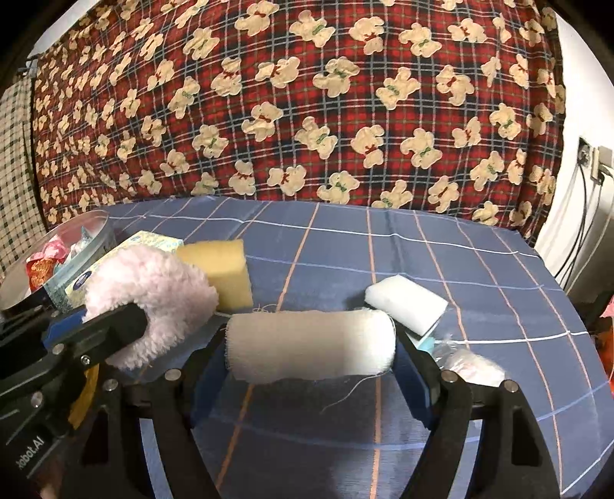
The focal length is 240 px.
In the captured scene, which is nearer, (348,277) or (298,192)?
(348,277)

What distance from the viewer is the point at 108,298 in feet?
0.244

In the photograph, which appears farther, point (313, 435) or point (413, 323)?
point (413, 323)

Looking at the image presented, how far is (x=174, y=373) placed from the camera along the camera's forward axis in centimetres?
7.2

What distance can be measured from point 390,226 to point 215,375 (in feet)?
1.100

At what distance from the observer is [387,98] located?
30.6 cm

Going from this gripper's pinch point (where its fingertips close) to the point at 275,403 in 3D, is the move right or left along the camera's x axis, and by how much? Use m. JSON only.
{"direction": "left", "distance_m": 0.024}

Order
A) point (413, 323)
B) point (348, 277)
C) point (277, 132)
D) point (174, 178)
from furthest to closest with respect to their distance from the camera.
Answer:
point (174, 178), point (277, 132), point (348, 277), point (413, 323)

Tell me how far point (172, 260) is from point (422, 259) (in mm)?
283

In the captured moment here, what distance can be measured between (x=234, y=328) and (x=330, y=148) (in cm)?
36.7

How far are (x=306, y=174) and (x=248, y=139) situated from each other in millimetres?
128

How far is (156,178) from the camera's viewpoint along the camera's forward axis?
1.413ft

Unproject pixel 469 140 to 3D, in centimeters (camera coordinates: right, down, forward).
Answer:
(28.5, -22.2, 30.7)

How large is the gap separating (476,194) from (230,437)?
20.26 inches

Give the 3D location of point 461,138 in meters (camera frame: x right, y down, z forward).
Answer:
(0.268, -0.222, 0.309)

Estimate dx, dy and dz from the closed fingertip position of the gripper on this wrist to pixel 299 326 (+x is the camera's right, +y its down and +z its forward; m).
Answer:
(-0.006, -0.009, -0.029)

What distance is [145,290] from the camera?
82 mm

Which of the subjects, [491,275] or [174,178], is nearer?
[491,275]

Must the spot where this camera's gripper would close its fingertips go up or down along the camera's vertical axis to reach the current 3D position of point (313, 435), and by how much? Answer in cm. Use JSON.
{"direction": "down", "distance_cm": 7.2}

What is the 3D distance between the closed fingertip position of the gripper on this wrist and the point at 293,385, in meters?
0.056

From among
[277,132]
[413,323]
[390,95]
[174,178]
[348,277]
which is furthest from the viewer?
[174,178]

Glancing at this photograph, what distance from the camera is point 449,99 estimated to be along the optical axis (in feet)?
0.896

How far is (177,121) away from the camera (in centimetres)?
34.4

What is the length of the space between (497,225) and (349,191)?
34.2cm

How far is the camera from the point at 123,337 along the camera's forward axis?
0.079 meters

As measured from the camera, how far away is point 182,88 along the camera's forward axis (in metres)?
0.299

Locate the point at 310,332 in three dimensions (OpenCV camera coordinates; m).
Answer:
(0.000, 0.029, 0.098)
